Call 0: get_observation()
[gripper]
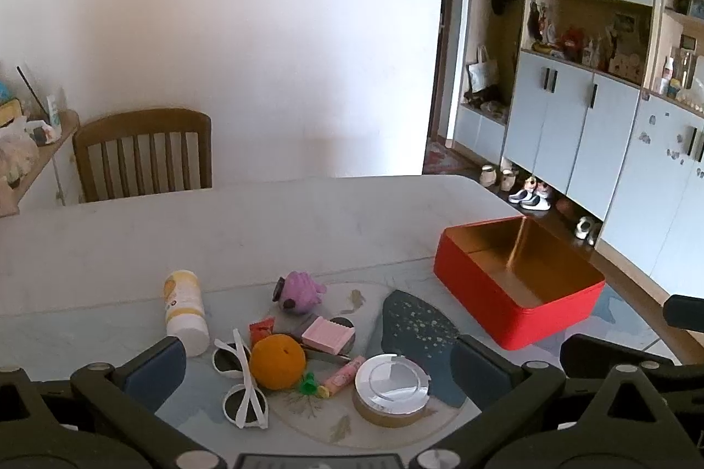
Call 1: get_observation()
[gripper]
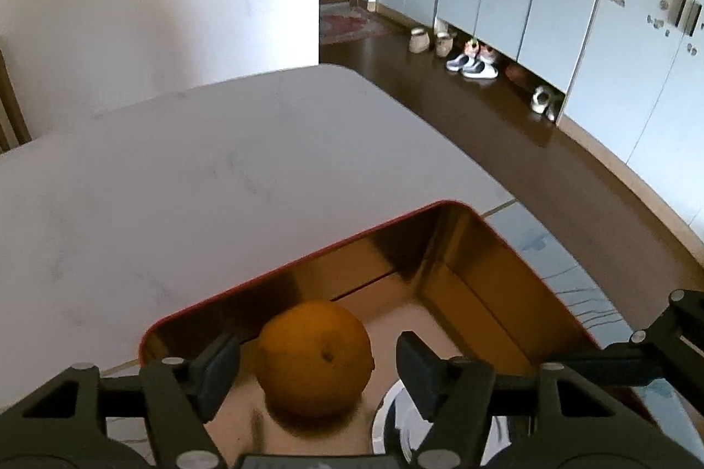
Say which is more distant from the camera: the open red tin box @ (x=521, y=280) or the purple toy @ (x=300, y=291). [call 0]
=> The open red tin box, I'd say.
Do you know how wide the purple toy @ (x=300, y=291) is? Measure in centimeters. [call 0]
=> About 5.2 cm.
